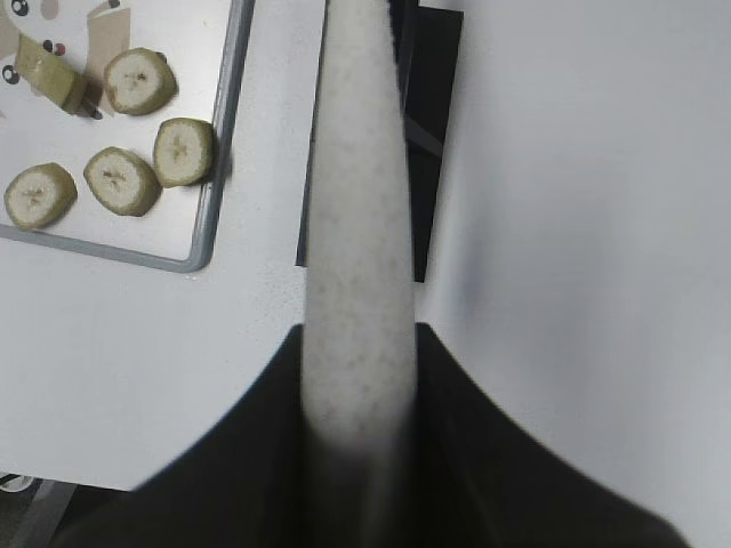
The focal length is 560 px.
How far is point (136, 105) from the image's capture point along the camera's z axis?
1.023ft

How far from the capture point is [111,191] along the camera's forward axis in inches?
12.32

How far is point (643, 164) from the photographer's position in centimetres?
33.2

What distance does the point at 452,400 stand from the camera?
84 millimetres

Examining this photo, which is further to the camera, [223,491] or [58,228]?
[58,228]

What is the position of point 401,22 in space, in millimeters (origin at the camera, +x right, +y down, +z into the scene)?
(12, -84, 206)

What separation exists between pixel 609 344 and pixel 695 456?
9.3cm

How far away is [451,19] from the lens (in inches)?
12.55

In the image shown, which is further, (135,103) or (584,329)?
(584,329)

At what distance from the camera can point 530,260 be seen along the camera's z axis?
0.340 m

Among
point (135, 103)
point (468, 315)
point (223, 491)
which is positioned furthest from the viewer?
point (468, 315)

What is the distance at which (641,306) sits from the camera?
343 millimetres

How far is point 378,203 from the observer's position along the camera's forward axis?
0.302 feet

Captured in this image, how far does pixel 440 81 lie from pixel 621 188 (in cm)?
12.5

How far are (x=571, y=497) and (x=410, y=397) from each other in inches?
1.34

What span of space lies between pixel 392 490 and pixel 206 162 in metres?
0.255

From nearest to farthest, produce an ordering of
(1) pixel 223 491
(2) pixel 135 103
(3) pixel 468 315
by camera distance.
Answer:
(1) pixel 223 491 < (2) pixel 135 103 < (3) pixel 468 315

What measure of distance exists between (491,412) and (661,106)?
0.309 metres

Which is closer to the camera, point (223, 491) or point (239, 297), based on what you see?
point (223, 491)

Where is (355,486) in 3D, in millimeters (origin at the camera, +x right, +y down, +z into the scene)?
(-2, 36, 86)

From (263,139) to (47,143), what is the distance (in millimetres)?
124

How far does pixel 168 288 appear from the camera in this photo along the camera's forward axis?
1.131ft

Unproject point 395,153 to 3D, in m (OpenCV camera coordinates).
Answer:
(0.005, -0.017, 0.096)
